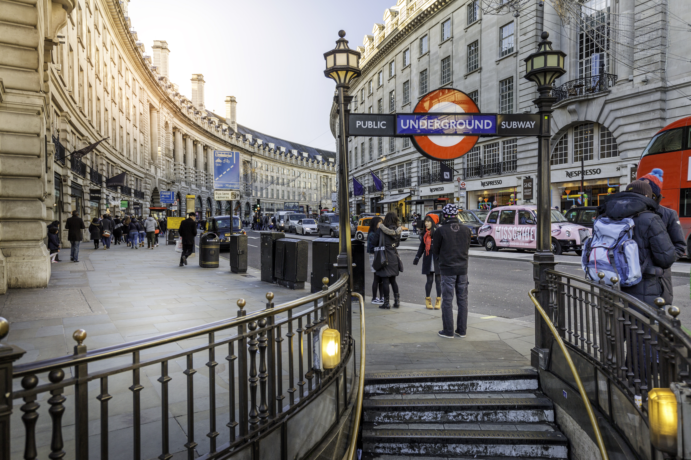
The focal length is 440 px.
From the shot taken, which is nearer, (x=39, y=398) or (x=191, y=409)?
(x=191, y=409)

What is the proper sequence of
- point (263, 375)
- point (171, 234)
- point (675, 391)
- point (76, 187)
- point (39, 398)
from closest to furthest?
point (675, 391)
point (263, 375)
point (39, 398)
point (76, 187)
point (171, 234)

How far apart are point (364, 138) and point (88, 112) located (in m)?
30.7

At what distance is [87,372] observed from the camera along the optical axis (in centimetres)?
191

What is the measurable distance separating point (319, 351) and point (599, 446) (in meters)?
2.39

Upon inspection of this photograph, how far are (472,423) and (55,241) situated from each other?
1489 centimetres

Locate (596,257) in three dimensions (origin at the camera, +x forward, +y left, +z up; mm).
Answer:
(4312, -2436, -266)

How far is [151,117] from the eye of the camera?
52625 millimetres

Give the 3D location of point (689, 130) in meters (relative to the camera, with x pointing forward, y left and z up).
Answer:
(14.20, -11.01, 3.20)

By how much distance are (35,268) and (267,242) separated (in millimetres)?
5115

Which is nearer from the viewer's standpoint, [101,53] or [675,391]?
[675,391]

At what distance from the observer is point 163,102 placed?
5500 cm

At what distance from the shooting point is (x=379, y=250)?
26.4ft

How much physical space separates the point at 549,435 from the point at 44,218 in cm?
1098

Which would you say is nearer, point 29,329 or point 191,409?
point 191,409

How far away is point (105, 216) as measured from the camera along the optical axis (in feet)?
80.1

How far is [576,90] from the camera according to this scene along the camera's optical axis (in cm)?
2525

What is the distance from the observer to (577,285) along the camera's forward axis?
4566 millimetres

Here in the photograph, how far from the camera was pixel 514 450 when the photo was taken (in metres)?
4.11

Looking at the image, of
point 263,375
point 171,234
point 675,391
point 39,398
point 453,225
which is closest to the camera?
point 675,391

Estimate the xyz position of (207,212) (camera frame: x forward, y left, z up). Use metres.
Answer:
(72.44, 22.53, 2.90)

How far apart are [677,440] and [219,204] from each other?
8011 centimetres

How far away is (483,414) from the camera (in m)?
4.37
